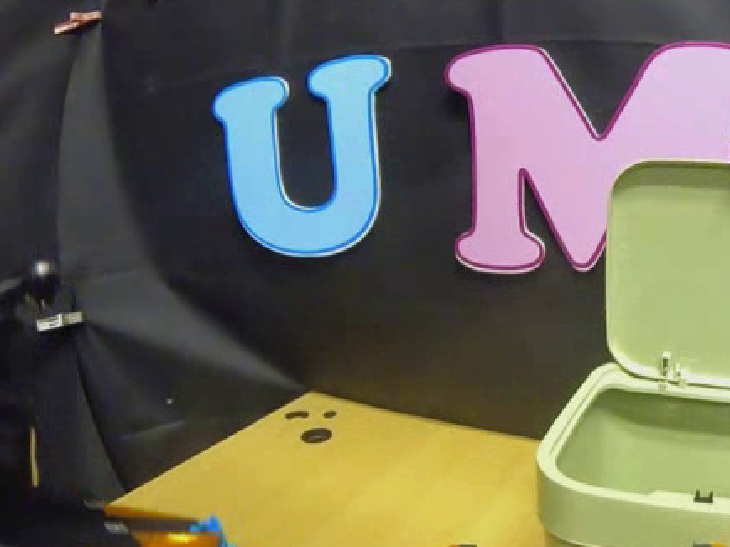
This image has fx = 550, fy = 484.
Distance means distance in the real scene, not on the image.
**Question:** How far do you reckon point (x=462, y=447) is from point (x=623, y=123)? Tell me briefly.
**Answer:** Roughly 57.9 centimeters.

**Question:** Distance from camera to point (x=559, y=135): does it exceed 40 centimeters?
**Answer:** yes

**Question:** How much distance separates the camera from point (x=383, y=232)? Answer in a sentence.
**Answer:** I'd say 71.9 centimeters.

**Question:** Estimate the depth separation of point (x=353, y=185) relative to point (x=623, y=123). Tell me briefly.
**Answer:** by 21.7 centimeters

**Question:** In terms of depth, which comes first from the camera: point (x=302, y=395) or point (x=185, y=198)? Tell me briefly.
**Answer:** Point (x=185, y=198), by the look of it.

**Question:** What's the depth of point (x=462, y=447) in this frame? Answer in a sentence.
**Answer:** The depth is 78.6 centimeters.

